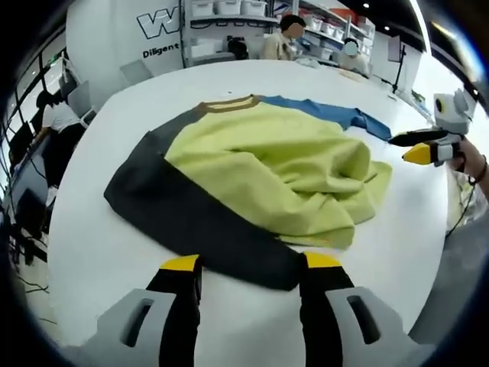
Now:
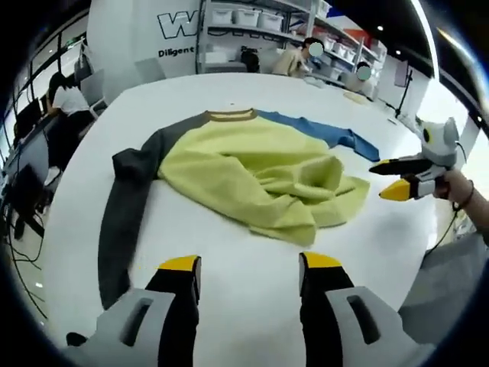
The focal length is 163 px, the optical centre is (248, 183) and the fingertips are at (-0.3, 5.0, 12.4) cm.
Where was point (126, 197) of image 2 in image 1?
[129, 212]
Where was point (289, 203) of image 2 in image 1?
[322, 203]
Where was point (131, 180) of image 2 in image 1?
[129, 195]
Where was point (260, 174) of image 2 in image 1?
[281, 171]
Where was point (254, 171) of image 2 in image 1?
[273, 167]
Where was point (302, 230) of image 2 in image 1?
[340, 233]
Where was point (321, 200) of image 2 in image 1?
[352, 193]
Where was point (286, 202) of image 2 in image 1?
[318, 201]
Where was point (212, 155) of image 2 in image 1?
[218, 153]
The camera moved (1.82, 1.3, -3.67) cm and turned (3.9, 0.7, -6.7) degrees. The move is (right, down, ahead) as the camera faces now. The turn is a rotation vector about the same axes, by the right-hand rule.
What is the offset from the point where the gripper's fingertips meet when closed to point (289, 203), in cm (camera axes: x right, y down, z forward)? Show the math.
In image 1: (322, 203)
Lens distortion: too large to triangulate
Depth by eye ≈ 17.4 cm
Right of the camera ≈ 4.6 cm
Down from the camera ≈ 2.2 cm
From the fingertips = (right, down, depth) − fingertips = (4.6, 2.2, 17.4) − (-0.3, 5.0, 12.4) = (4.9, -2.8, 5.0) cm
If I closed now, would that point be between the fingertips? no
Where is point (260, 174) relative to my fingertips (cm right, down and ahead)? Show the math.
In image 1: (281, 171)
Lens distortion: small
With the camera's turn undone = (281, 171) rotated by (-3.9, -0.7, 6.7) degrees = (279, 186)
Disparity in x = 279 − 260 = 19 px
Pixels from centre = 279 − 248 = 31 px
Depth = (focal length × move right − pixels from centre × move ahead) / disparity = (163 × 1.82 − 31 × (-3.67)) / 19 = (296.66 − (-113.77)) / 19 = 410.43 / 19 = 21.6 cm
Right of the camera = (x − centre x) × depth / focal length = (260 − 248) × 21.6 / 163 = 1.6 cm
Down from the camera = (y − centre y) × depth / focal length = (174 − 183) × 21.6 / 163 = -1.2 cm
From the fingertips = (right, down, depth) − fingertips = (1.6, -1.2, 21.6) − (-0.3, 5.0, 12.4) = (1.9, -6.2, 9.2) cm
If I closed now, would that point be between the fingertips? no
